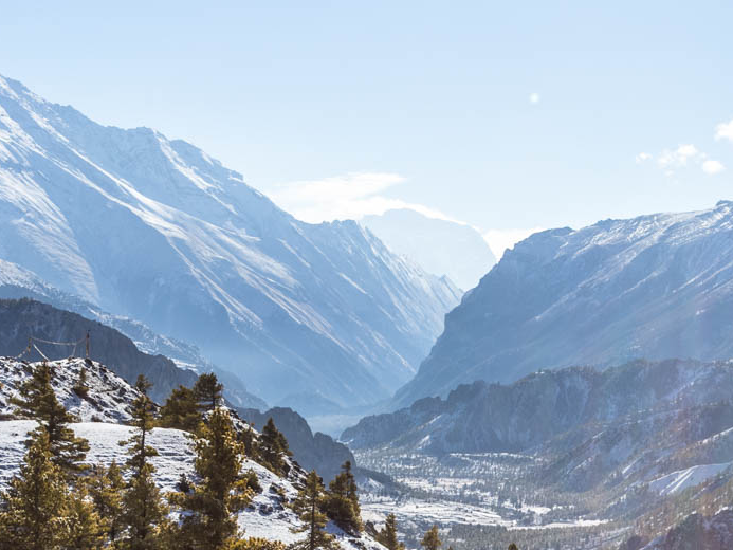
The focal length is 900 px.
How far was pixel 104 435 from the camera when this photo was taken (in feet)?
220

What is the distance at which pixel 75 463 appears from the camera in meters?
54.6

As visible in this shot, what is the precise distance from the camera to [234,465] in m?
24.6

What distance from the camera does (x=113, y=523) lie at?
128ft

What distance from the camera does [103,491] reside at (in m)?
43.5

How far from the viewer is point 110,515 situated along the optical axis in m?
40.7

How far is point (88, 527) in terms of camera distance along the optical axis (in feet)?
80.1

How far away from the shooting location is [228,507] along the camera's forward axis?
2383 cm

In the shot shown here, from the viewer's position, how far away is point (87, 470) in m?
54.2
